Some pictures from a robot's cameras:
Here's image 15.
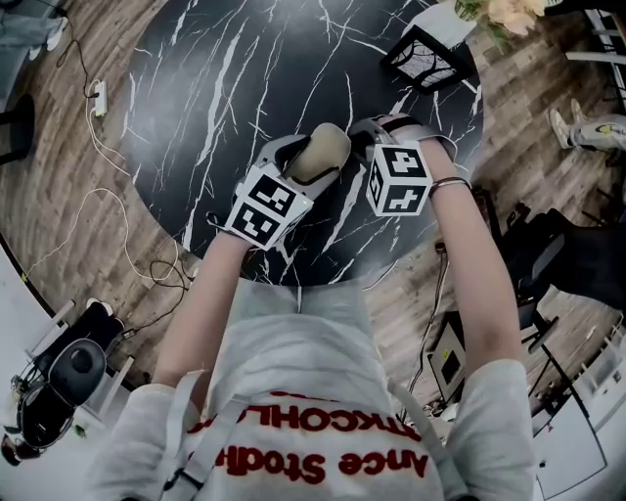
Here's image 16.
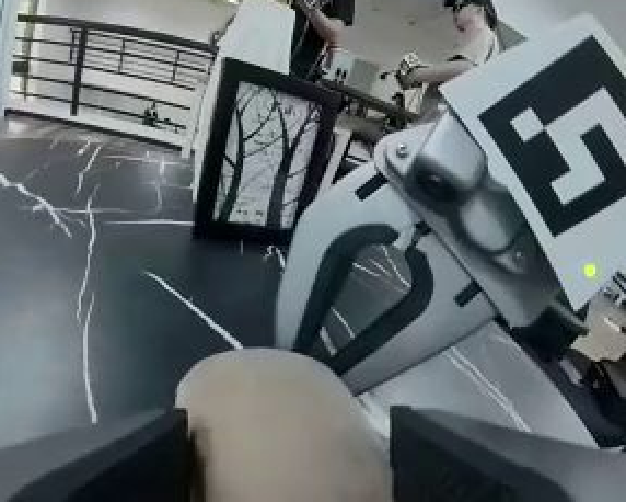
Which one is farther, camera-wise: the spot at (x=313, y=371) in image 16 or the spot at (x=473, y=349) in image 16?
spot at (x=473, y=349) in image 16
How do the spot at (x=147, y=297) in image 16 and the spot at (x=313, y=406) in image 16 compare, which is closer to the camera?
spot at (x=313, y=406) in image 16
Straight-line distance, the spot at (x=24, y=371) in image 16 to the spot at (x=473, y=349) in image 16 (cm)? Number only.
33.6
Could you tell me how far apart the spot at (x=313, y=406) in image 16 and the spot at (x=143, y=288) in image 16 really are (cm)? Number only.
15.5
